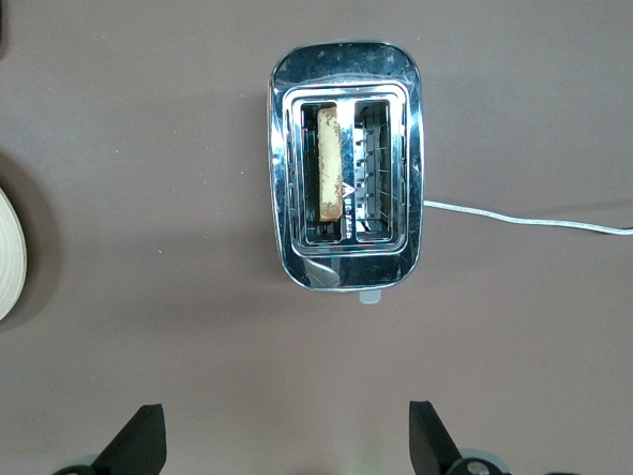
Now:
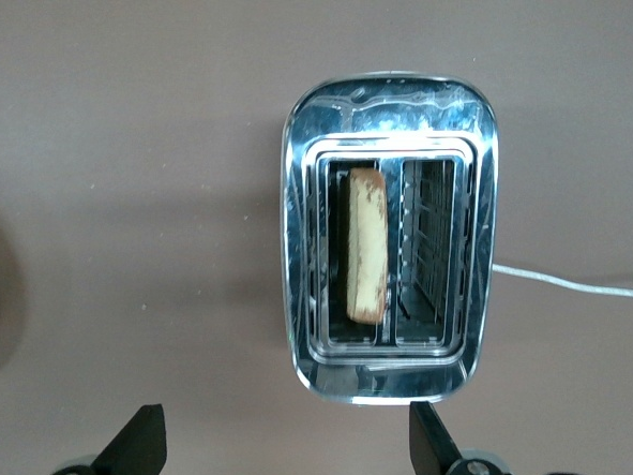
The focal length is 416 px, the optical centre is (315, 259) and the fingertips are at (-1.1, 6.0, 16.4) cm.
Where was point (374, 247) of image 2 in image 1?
[332, 155]
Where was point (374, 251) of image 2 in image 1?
[332, 159]
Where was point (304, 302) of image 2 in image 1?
[288, 213]
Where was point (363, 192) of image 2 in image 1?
[324, 119]
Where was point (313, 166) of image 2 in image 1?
[290, 110]
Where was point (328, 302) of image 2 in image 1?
[305, 212]
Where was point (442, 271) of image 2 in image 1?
[389, 190]
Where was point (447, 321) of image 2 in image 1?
[393, 223]
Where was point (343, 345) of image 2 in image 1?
[317, 244]
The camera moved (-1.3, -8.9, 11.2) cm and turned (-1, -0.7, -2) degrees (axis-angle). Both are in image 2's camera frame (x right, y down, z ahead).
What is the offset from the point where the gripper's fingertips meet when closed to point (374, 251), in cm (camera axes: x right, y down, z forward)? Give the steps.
Same point in image 1: (332, 159)
Lens distortion: small
Without the rotation = (332, 159) rotated by (1, 0.7, 2) degrees = (341, 152)
Parallax in y = 152 - 251 = -99 px
Pixels from centre = 152 - 259 = -107 px
Depth = (focal length · move down - pixels from centre · move ahead) / parallax = (416 · (-8.9) - (-107) · 11.2) / (-99) = (-3702.4 - (-1198.4)) / (-99) = -2504 / (-99) = 25.3 cm
Right of the camera = (x - centre x) · depth / focal length = (374 - 315) · 25.3 / 416 = 3.6 cm
Down from the camera = (y - centre y) · depth / focal length = (251 - 259) · 25.3 / 416 = -0.5 cm
Offset = (right, down, depth) - fingertips = (3.6, -0.5, 25.3) - (-1.1, 6.0, 16.4) = (4.7, -6.5, 8.9) cm
Would the fingertips close on that exact spot? no
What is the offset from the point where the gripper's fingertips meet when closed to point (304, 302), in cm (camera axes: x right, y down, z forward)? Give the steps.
Same point in image 1: (288, 213)
Lens distortion: small
Without the rotation = (288, 213) rotated by (1, 0.7, 2) degrees = (295, 205)
Parallax in y = 205 - 302 = -97 px
Pixels from centre = 205 - 259 = -54 px
Depth = (focal length · move down - pixels from centre · move ahead) / parallax = (416 · (-8.9) - (-54) · 11.2) / (-97) = (-3702.4 - (-604.8)) / (-97) = -3097.6 / (-97) = 31.9 cm
Right of the camera = (x - centre x) · depth / focal length = (304 - 315) · 31.9 / 416 = -0.8 cm
Down from the camera = (y - centre y) · depth / focal length = (302 - 259) · 31.9 / 416 = 3.3 cm
Offset = (right, down, depth) - fingertips = (-0.8, 3.3, 31.9) - (-1.1, 6.0, 16.4) = (0.3, -2.7, 15.5) cm
Would the fingertips close on that exact spot? no
